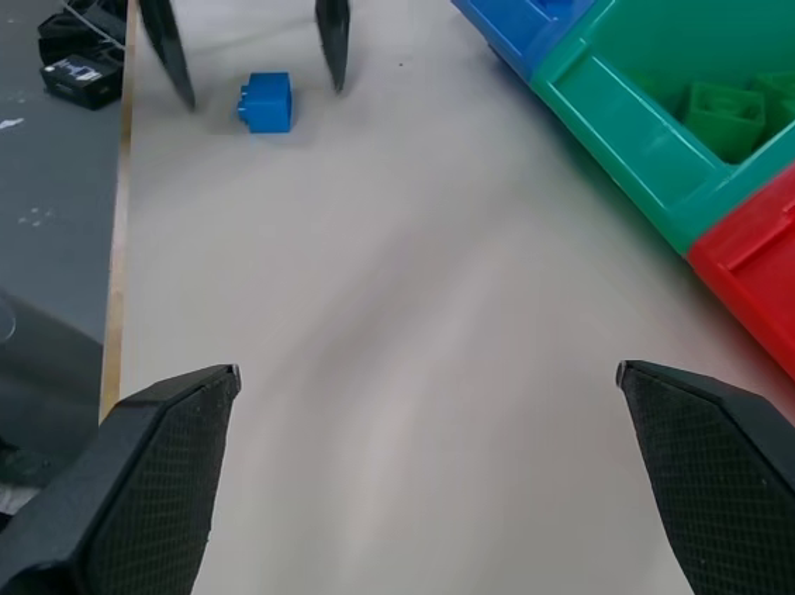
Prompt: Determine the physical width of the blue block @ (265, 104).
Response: I'd say 2.4 cm.

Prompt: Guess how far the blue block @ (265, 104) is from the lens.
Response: About 25.4 cm from the camera.

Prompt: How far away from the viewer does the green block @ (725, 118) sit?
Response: The green block @ (725, 118) sits about 24.1 cm away.

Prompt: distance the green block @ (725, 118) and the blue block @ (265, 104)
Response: It comes to 20.5 cm.

